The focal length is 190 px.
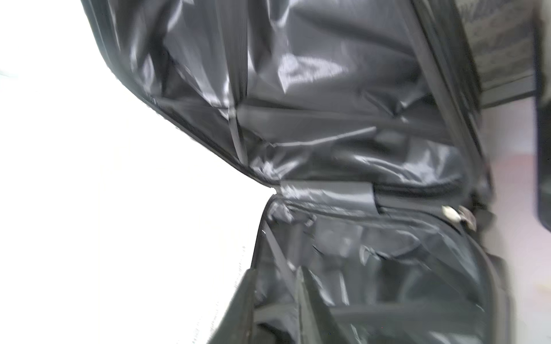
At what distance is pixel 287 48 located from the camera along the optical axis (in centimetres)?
20.5

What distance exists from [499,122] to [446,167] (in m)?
0.154

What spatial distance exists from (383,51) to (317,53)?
2.36 inches

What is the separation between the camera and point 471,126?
5.68 inches

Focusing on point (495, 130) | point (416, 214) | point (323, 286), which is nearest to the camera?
point (416, 214)

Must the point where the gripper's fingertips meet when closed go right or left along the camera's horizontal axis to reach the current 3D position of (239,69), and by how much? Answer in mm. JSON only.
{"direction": "left", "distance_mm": 40}

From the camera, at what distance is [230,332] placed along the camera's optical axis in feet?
0.198

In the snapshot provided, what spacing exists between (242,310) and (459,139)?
18.6 cm

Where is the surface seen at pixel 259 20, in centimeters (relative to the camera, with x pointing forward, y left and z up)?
(19.5, 1.3, 14.0)

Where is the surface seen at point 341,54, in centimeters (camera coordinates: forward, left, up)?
(18.7, -6.6, 10.3)

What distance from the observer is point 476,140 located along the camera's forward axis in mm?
148

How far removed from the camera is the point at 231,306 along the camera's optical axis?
0.070 m

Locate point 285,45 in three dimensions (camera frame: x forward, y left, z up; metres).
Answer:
(0.203, -0.014, 0.121)

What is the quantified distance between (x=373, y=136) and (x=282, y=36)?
153 mm

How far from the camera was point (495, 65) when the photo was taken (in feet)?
0.838

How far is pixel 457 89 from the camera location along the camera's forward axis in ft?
0.435

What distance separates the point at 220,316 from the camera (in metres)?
0.462

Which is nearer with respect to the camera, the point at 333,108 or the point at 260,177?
the point at 333,108

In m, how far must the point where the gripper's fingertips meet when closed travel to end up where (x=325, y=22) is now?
0.195

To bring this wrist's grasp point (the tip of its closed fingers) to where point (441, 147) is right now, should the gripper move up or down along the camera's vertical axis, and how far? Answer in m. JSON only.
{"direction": "up", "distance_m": 0.069}

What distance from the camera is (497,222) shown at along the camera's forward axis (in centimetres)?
22.4

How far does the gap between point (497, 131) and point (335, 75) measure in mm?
236

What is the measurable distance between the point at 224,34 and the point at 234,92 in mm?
62

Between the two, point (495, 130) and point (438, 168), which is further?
point (495, 130)

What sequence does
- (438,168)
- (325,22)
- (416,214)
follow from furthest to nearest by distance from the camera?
(416,214) > (438,168) > (325,22)

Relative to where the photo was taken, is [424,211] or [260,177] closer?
[424,211]

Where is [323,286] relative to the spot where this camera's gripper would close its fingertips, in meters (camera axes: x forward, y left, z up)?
(0.297, -0.102, -0.173)
